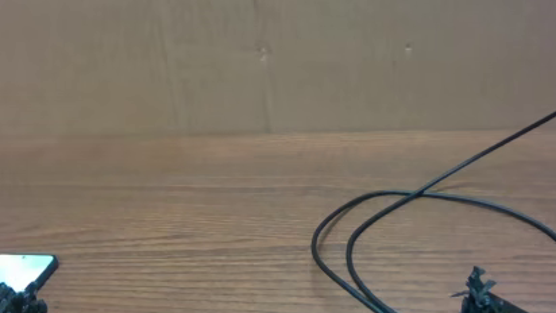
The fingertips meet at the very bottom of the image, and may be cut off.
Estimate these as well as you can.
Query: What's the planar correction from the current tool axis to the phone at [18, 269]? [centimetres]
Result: 22.4 cm to the left and 20.5 cm down
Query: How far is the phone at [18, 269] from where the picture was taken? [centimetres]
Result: 41.7 cm
